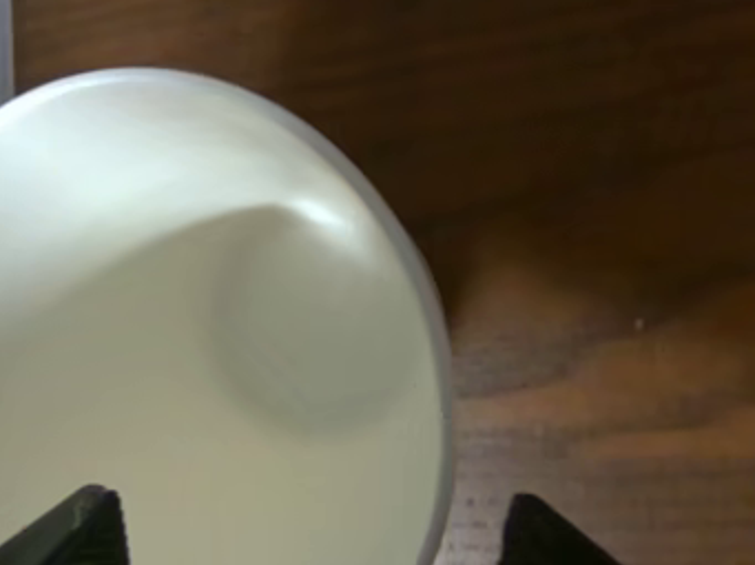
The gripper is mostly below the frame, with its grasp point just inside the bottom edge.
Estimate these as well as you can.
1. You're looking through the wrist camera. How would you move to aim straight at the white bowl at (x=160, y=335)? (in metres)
0.030 m to the left and 0.000 m up should do it.
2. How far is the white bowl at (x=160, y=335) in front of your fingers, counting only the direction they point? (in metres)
0.059 m more.
